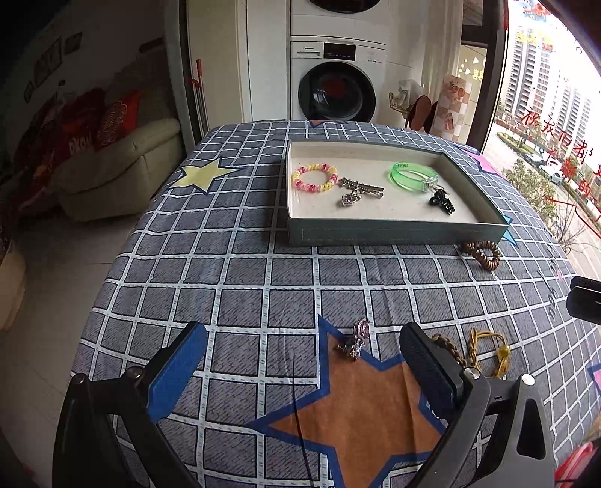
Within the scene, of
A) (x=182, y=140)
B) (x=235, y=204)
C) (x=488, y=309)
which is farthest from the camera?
(x=182, y=140)

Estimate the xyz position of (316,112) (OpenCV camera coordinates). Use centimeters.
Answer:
(8.2, -91.7, 126.4)

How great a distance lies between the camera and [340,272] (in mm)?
210

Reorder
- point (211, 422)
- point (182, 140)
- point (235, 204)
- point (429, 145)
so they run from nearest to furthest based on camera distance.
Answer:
point (211, 422) → point (235, 204) → point (429, 145) → point (182, 140)

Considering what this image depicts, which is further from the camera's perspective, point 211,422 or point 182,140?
point 182,140

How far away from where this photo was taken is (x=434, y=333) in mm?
168

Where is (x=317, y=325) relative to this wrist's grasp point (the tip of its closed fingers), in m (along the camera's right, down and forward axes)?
(0.012, 0.020, 0.047)

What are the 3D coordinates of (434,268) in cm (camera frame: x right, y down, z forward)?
(13.5, 1.3, 21.2)

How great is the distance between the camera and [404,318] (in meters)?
0.18

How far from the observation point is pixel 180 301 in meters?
0.19

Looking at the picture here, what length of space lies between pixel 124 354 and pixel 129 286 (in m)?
0.08

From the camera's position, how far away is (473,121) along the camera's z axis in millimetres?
907

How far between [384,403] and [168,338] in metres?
0.18

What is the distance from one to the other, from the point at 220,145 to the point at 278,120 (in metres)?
1.17

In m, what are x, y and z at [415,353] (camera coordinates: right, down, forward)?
(0.049, 0.042, 0.086)

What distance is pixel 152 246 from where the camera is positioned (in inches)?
9.24

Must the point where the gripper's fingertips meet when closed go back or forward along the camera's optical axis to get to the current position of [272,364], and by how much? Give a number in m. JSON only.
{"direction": "forward", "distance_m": 0.025}

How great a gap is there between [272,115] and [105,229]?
1320 millimetres

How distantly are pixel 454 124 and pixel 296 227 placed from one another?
123.1 centimetres

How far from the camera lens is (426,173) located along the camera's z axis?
32.3 centimetres

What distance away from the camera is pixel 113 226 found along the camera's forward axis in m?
1.05

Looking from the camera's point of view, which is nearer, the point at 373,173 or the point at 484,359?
the point at 484,359

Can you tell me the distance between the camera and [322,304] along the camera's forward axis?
0.617ft

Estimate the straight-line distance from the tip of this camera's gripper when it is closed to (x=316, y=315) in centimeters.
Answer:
5.5

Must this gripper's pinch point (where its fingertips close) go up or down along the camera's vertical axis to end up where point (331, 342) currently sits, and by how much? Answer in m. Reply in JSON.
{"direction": "down", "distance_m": 0.031}

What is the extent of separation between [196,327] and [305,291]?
112mm

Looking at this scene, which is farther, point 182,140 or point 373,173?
point 182,140
